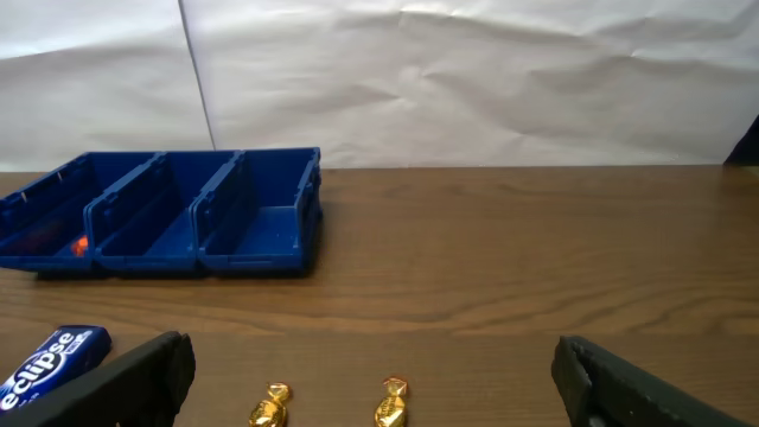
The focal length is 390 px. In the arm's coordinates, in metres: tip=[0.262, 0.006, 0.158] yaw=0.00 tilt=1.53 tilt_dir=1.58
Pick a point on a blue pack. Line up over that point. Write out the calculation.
Blue pack: at (48, 358)
Going straight down, the gripper lands: below the picture
Gap right in the picture ≈ -0.243 m
Gap up in the picture ≈ 0.111 m
Picture right, in the arm's axes = (cos(yaw), sin(yaw)) = (cos(0.00), sin(0.00)) = (1.000, 0.000)
Picture up, in the arm's axes = (-sin(yaw), cos(yaw)) = (0.000, 1.000)
Move = gap right × picture right + gap up × picture up = -0.243 × (1.000, 0.000) + 0.111 × (0.000, 1.000) = (-0.243, 0.111) m
New position = tip + move = (0.262, 0.006) + (-0.243, 0.111) = (0.019, 0.117) m
Length of the move = √((-0.243)² + 0.111²) = 0.267 m
Lined up already (within 0.02 m)? 0.267 ≥ 0.02, so no
